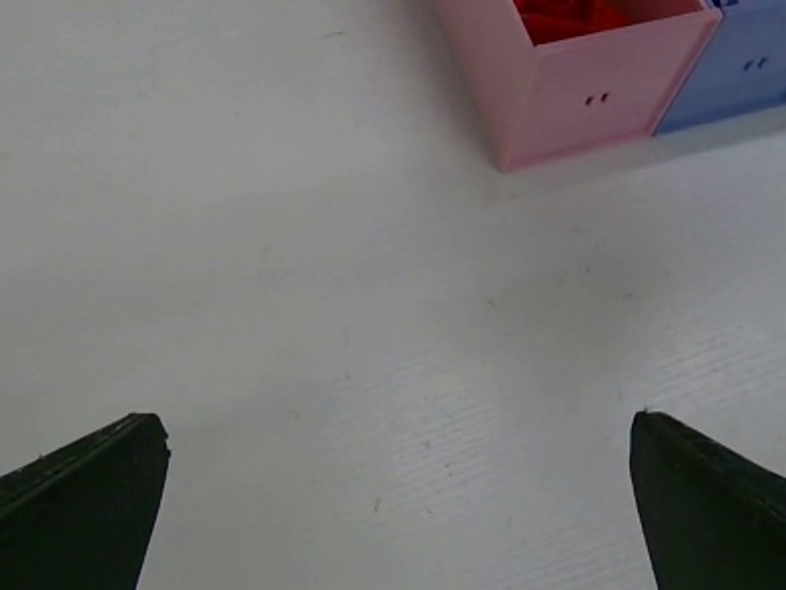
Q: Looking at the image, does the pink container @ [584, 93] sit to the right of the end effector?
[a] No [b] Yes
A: b
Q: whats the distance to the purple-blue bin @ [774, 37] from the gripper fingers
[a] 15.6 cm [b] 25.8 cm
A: b
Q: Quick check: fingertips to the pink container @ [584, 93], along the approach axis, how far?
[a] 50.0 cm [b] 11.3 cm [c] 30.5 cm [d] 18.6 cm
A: d
